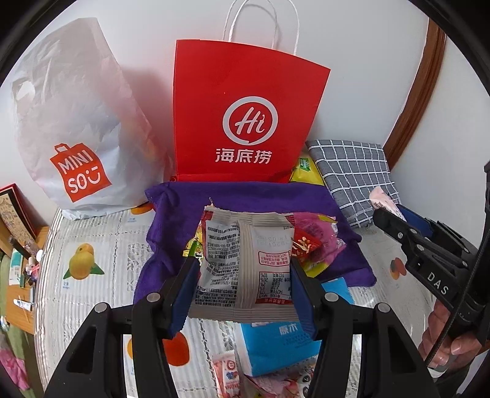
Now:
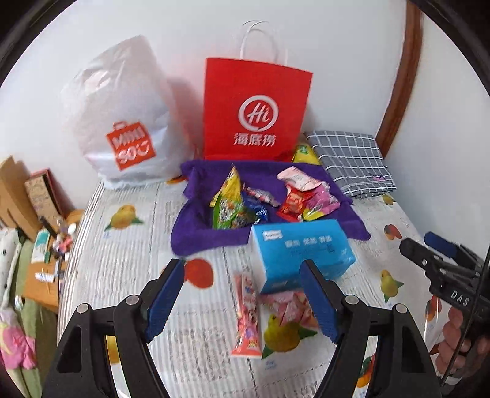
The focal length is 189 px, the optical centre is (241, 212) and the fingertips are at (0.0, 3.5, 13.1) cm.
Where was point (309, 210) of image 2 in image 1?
[312, 263]
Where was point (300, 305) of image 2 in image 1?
[290, 395]
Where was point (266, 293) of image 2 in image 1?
[252, 377]
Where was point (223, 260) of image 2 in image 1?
[200, 331]
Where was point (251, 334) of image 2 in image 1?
out of view
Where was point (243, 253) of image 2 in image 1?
[224, 323]
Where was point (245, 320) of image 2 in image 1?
out of view
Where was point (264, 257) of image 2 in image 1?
[250, 349]
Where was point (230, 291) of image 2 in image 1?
[210, 369]
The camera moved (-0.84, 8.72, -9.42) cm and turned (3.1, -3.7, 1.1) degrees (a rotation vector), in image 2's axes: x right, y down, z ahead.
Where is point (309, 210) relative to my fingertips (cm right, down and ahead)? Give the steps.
Same point in image 1: (312, 263)
Lens distortion: small
With the camera's turn undone = (312, 263) rotated by (-3.1, 3.7, -1.1) degrees = (329, 274)
Shift in y = 274 - 210 = 64 px
Pixels from centre = 274 - 212 = 62 px
Depth = (focal length · move down - pixels from centre · move ahead) / shift = (189 · 8.72 - 62 · (-9.42)) / 64 = (1648.08 - (-584.04)) / 64 = 2232.12 / 64 = 34.9 cm
Right of the camera ≈ 13.3 cm
Down from the camera ≈ -0.4 cm
Offset = (right, down, depth) - fingertips = (13.3, -0.4, 34.9) - (0.0, 3.5, 13.1) = (13.3, -3.9, 21.8) cm
Between the fingers? no
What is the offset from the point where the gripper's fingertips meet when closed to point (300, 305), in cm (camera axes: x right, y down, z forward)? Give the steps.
Same point in image 1: (290, 395)
Lens distortion: too large to triangulate
Depth by eye ≈ 20.2 cm
Right of the camera ≈ 7.2 cm
Down from the camera ≈ 11.3 cm
Offset = (right, down, depth) - fingertips = (7.2, 11.3, 20.2) - (0.0, 3.5, 13.1) = (7.2, 7.8, 7.1) cm
Between the fingers? no
